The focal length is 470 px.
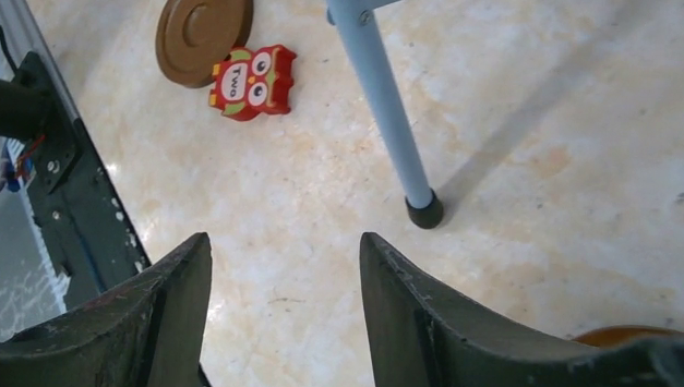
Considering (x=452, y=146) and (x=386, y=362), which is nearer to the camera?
(x=386, y=362)

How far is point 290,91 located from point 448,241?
0.525ft

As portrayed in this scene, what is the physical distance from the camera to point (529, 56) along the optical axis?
0.882ft

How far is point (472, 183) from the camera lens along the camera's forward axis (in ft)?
0.906

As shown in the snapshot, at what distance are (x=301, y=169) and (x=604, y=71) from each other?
18.9 cm

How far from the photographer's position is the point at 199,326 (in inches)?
4.80

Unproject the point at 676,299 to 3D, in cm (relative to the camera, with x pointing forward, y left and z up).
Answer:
(22.6, -14.9, -4.7)

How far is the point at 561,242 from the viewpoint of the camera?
0.251 meters

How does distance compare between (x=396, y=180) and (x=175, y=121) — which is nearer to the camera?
(x=396, y=180)

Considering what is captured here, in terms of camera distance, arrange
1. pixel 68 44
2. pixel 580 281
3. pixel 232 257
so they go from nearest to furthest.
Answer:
pixel 580 281 < pixel 232 257 < pixel 68 44

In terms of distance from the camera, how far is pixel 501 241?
265 mm

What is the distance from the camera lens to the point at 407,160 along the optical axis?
0.731 feet

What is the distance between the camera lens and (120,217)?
43.1 cm

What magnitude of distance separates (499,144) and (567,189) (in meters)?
0.042

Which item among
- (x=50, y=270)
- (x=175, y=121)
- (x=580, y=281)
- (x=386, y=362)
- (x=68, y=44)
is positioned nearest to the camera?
(x=386, y=362)

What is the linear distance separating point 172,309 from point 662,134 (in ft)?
0.785

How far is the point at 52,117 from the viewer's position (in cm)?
50.0

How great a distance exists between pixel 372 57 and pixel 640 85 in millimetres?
155

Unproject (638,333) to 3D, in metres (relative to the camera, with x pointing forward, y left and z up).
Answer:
(0.227, -0.133, -0.063)

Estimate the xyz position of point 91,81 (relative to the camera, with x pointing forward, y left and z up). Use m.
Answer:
(0.488, 0.275, 0.123)

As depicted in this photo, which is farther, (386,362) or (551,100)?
(551,100)

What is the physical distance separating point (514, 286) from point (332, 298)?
0.112 meters

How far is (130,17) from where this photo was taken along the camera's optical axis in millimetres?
465
